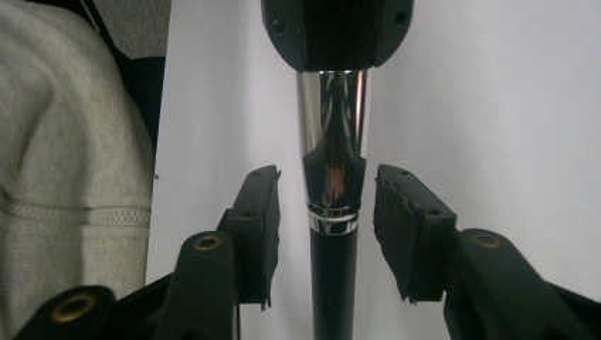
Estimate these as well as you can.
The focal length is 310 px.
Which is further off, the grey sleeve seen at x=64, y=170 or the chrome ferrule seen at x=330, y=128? The grey sleeve.
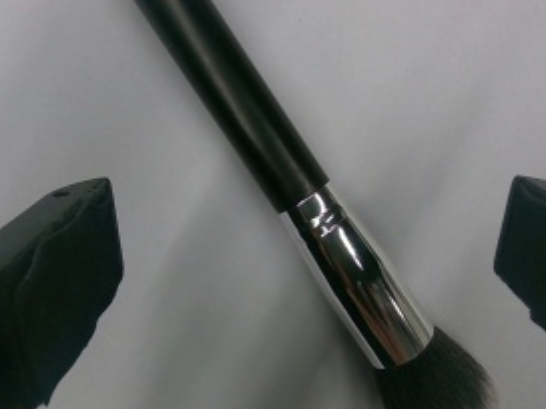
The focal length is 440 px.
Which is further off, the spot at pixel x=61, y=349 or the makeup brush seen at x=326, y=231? The makeup brush seen at x=326, y=231.
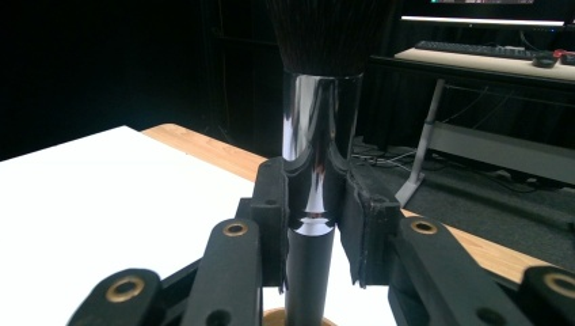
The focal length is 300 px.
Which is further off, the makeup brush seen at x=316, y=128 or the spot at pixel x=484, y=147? The spot at pixel x=484, y=147.
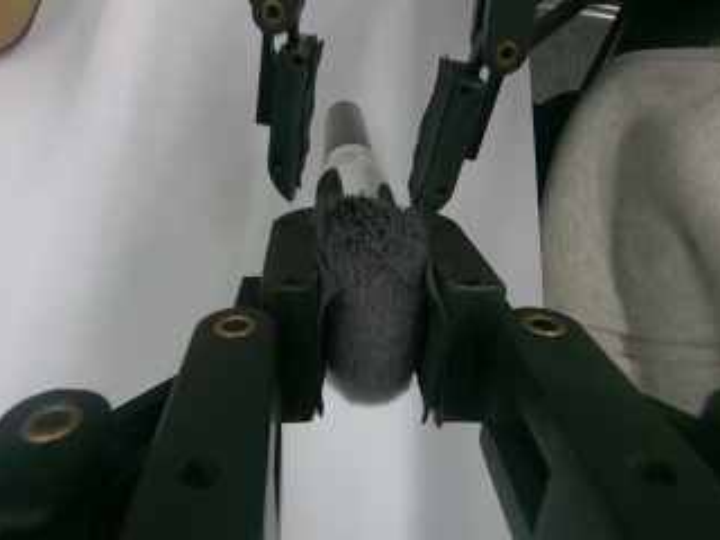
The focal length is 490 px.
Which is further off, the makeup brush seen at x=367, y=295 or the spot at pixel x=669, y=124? The spot at pixel x=669, y=124.
